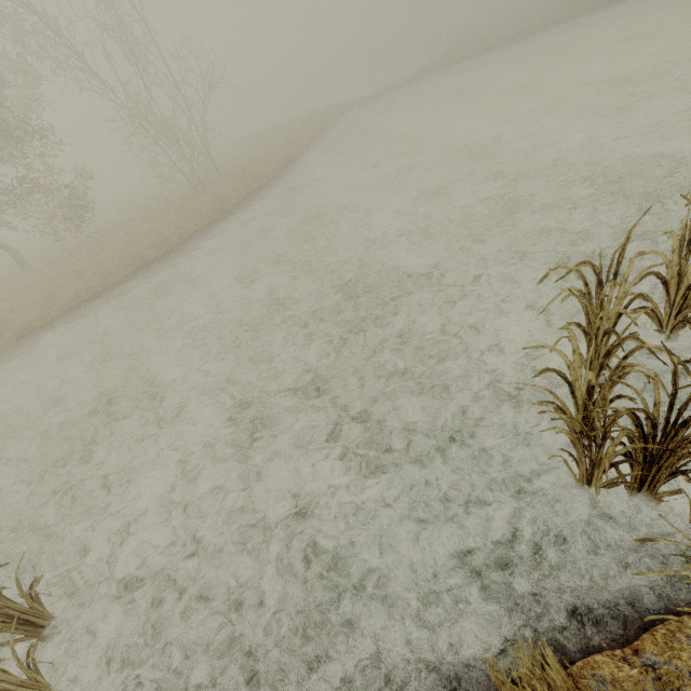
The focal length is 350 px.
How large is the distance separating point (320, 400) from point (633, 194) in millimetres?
6424

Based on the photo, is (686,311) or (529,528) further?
(686,311)

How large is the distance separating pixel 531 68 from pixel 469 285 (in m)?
19.0

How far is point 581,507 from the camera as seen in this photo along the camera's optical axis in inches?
112

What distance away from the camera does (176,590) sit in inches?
137

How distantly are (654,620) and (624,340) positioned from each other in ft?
5.65

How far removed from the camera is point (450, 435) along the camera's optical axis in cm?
372

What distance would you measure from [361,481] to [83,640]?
3139 millimetres

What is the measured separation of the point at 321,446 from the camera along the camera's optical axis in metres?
4.20

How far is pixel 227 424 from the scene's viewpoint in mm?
5051

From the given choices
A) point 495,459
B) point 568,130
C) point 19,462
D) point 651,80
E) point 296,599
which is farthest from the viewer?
point 651,80

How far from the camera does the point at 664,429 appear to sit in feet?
7.24

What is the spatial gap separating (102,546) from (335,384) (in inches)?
136

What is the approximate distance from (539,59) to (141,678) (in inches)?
1044

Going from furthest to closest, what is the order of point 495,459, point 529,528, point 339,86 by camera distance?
point 339,86 → point 495,459 → point 529,528

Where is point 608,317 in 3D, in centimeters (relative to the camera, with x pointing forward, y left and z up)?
(296, -225, 24)

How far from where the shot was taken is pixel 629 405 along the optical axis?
3332 mm

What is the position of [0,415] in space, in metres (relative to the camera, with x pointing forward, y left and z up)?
(7.79, 7.78, -1.57)

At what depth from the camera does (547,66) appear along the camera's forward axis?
16500 mm

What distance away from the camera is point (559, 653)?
219 cm

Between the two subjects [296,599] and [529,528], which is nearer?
[529,528]

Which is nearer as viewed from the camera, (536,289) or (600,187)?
(536,289)
